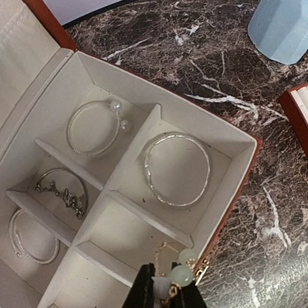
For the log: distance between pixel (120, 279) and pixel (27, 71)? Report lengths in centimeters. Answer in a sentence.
As the crow flies, pixel (120, 279) to pixel (27, 71) is 18.4cm.

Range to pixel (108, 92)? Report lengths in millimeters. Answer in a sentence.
From the viewpoint of this photo, pixel (108, 92) is 220mm away.

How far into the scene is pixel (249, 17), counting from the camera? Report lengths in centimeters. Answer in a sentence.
Pixel (249, 17) has a depth from the camera of 25.3cm.

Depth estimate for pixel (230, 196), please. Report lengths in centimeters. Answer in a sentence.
The distance between the lens and pixel (230, 196) is 14.3cm.

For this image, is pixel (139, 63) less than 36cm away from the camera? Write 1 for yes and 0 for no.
1

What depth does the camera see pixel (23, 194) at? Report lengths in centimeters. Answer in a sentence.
The estimated depth of pixel (23, 194) from the camera is 19.0cm.

